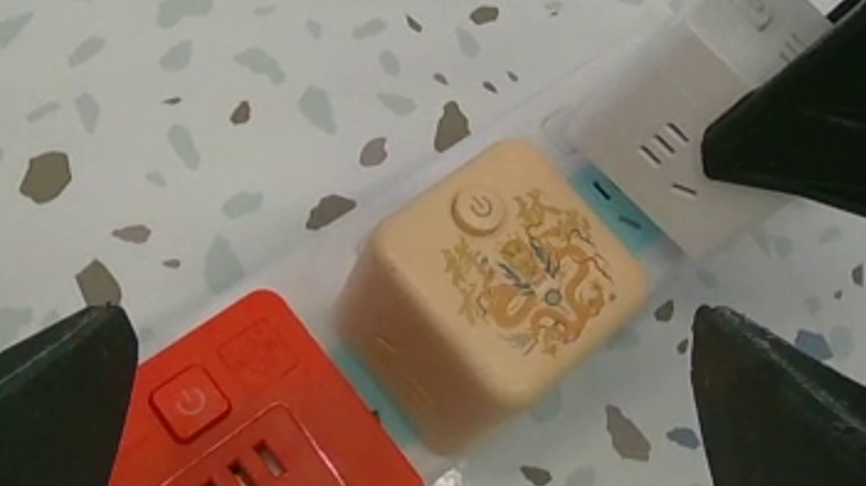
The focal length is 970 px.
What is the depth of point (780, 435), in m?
0.110
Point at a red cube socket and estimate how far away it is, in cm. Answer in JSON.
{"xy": [257, 479], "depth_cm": 19.2}
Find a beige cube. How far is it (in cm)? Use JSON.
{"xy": [492, 282], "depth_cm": 23.0}
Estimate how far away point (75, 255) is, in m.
0.294
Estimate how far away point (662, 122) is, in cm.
27.4
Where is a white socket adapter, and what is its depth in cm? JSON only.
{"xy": [751, 23], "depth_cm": 26.7}
